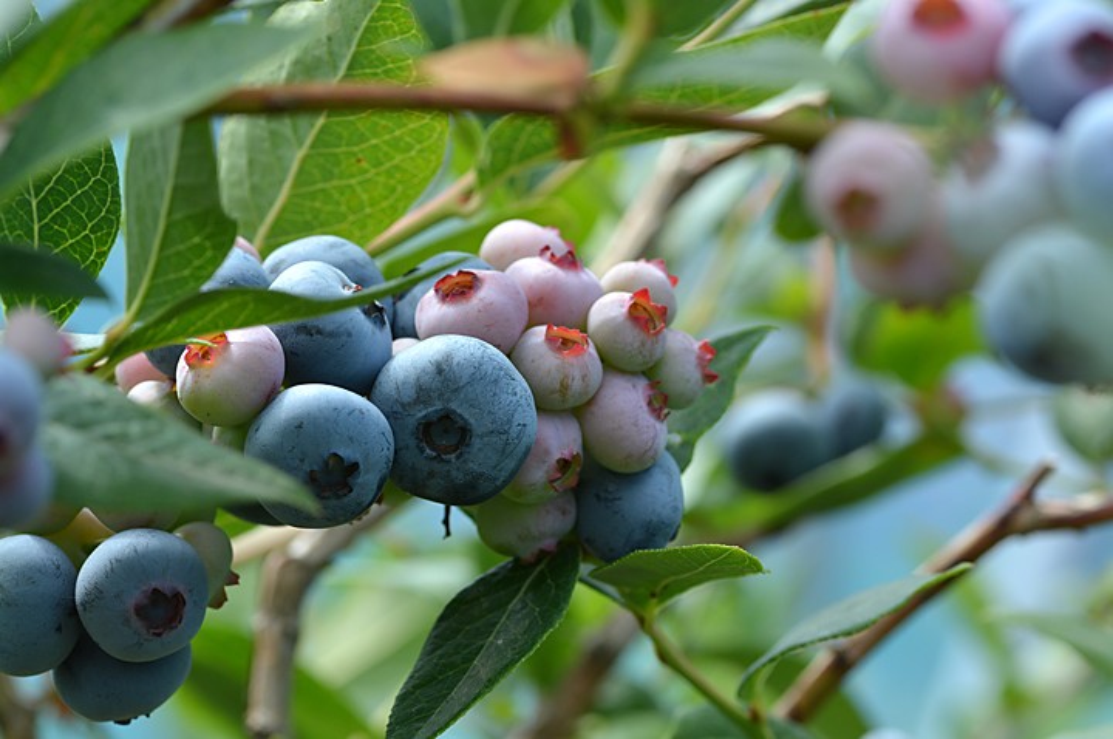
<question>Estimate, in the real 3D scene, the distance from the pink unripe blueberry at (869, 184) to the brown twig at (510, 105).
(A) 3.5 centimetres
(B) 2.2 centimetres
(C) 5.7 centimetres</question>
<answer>A</answer>
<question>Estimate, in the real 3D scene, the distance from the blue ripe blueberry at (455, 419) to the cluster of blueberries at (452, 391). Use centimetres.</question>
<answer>0.3 centimetres.</answer>
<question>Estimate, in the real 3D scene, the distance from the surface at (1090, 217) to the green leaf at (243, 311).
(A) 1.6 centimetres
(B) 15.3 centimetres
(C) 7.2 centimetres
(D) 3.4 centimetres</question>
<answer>C</answer>
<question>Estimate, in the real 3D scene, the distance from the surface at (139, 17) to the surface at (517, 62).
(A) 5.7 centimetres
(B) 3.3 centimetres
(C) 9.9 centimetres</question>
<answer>B</answer>
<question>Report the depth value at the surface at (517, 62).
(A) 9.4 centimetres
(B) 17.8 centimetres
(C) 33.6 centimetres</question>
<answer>B</answer>
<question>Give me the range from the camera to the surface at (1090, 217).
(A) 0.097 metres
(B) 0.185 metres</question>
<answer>B</answer>
